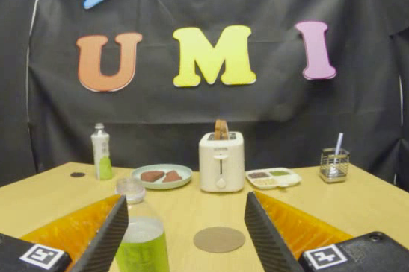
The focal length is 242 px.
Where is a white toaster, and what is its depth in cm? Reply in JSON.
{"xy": [221, 161], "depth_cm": 60.7}
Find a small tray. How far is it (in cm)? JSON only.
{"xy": [274, 177], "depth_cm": 65.8}
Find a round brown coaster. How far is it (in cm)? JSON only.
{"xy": [219, 239], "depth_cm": 36.0}
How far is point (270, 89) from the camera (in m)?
0.919
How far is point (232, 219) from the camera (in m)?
0.445
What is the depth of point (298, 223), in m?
0.095
